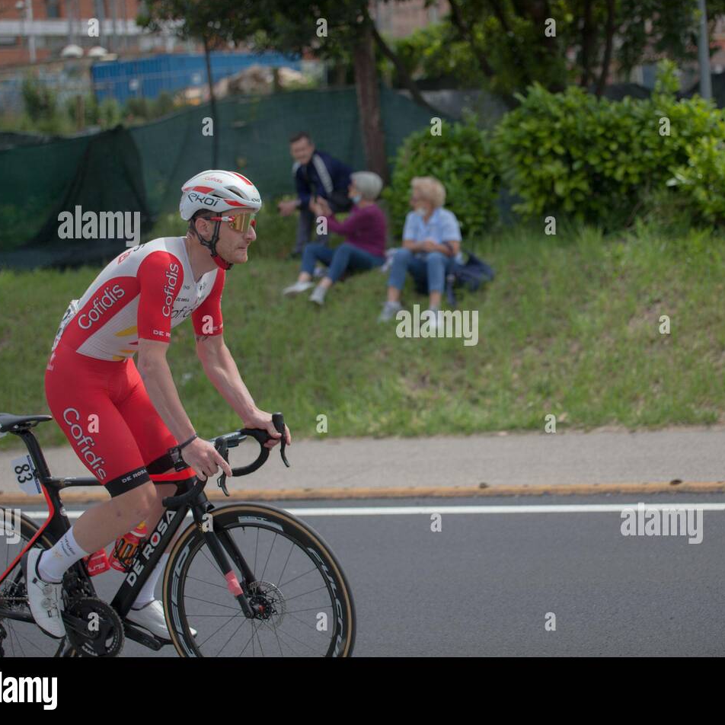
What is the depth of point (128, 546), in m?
4.383
